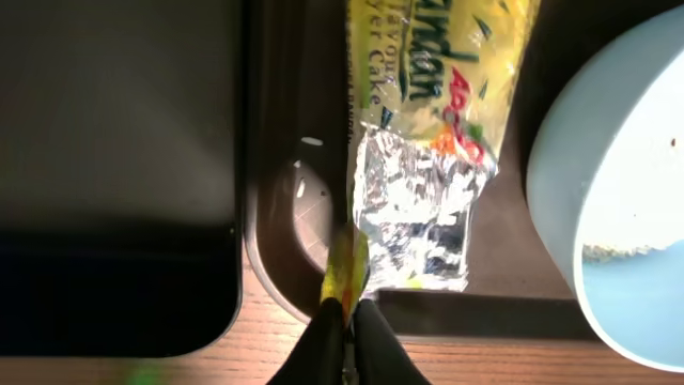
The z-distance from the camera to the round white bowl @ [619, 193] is 12.4 cm.
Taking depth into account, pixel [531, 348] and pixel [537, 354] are 0.6 cm apart.
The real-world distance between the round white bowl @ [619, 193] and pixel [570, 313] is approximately 6.5 cm.
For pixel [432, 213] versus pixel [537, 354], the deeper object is pixel [537, 354].
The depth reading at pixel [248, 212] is 12.5 cm.
